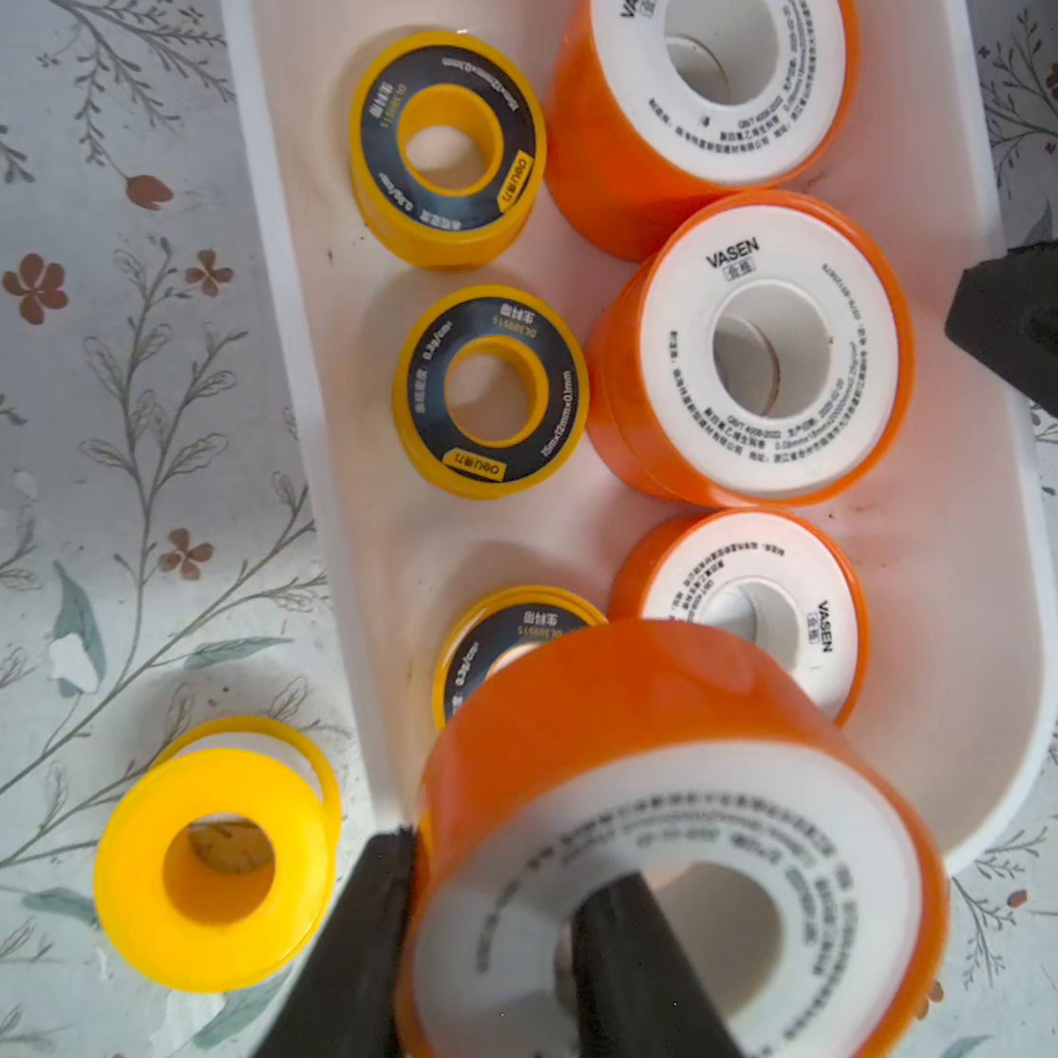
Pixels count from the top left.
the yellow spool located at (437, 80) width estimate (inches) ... 2.1
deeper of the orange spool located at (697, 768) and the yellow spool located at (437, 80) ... yellow spool
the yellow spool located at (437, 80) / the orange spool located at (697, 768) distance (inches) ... 7.0
